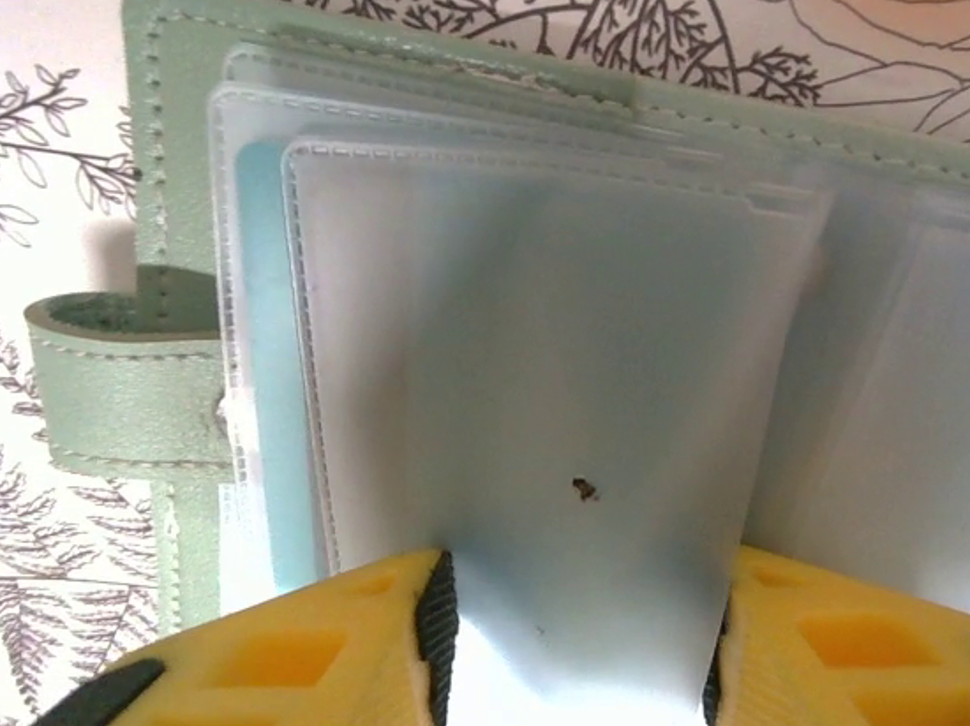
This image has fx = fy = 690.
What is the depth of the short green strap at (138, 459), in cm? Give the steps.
Physical span ~ 2.2 cm
Opposite edges: (72, 470), (229, 446)
Apparent span = sqrt((229 - 72)**2 + (470 - 446)**2) = 159 px
Distance from the camera = focal length * physical span / apparent span = 690 * 2.2 / 159 = 9.5 cm
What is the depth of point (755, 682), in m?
0.068
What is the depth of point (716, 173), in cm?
7.4
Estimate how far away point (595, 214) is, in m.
0.075
